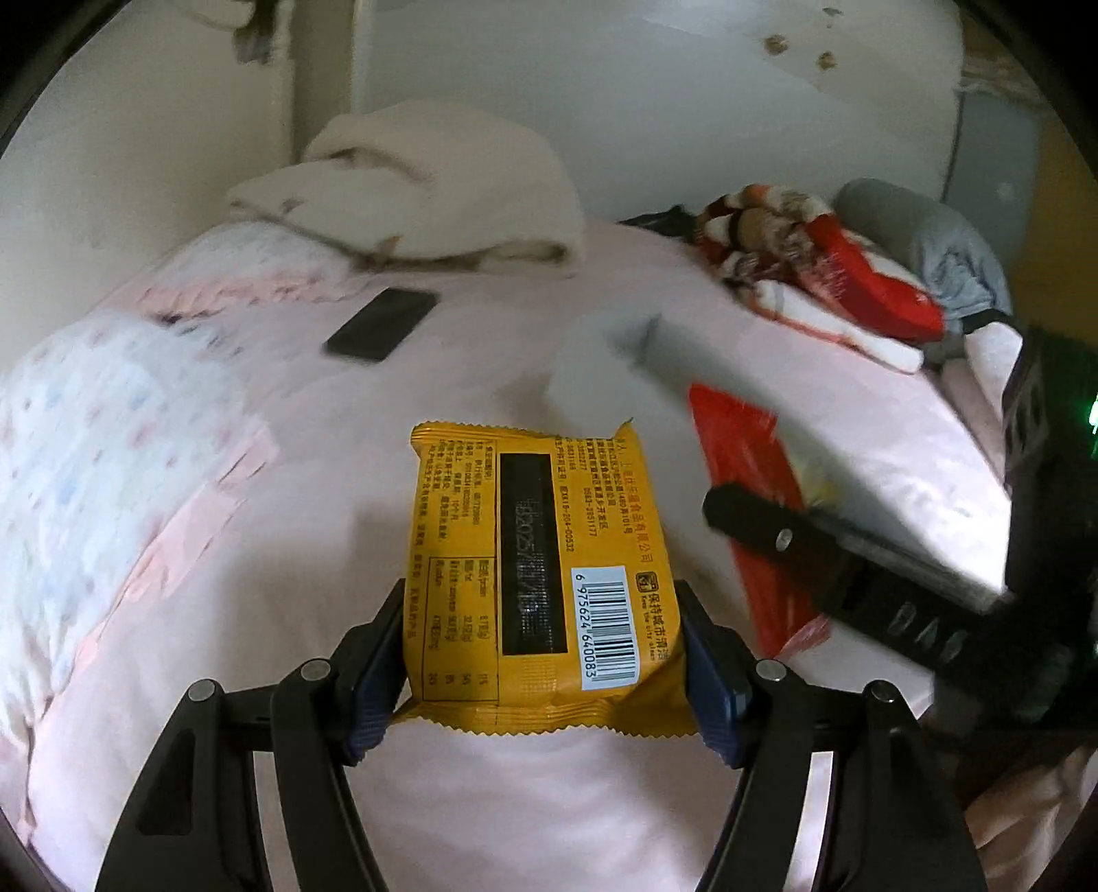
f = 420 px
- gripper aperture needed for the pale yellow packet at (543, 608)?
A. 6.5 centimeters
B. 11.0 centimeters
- A
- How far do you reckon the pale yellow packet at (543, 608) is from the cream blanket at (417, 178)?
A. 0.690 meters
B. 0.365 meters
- A
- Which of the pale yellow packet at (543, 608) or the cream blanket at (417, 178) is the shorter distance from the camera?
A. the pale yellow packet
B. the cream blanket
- A
